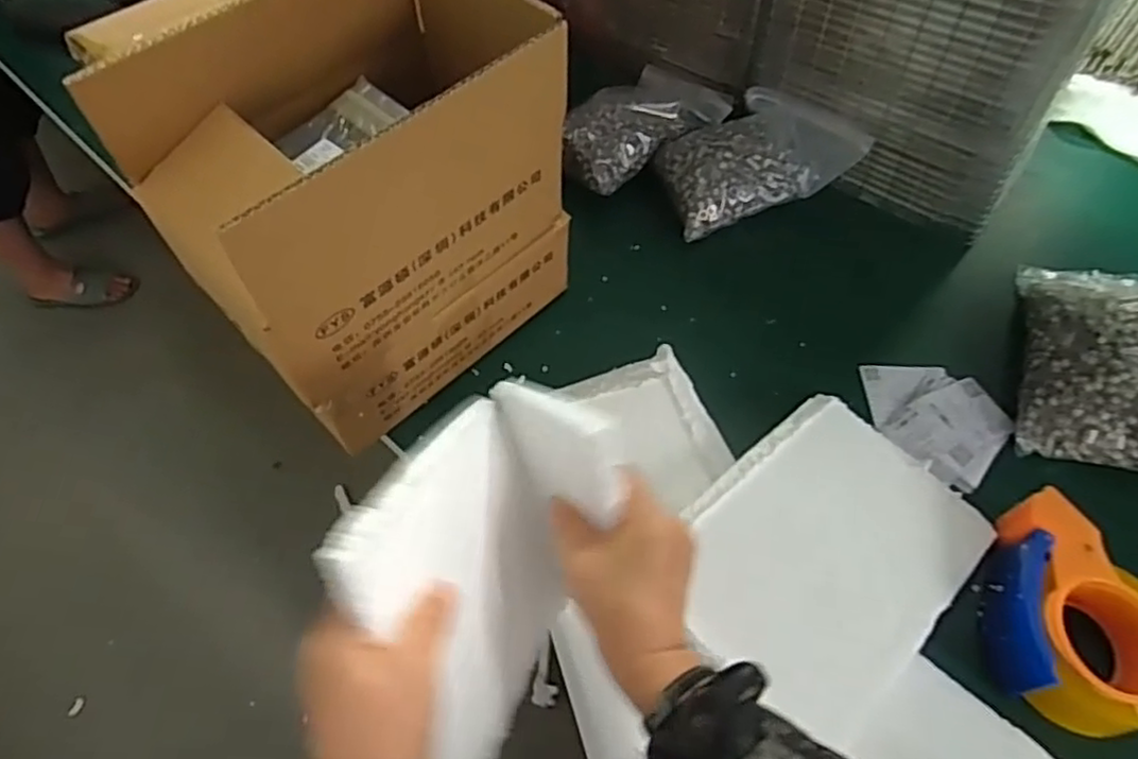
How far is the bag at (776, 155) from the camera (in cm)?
77.7
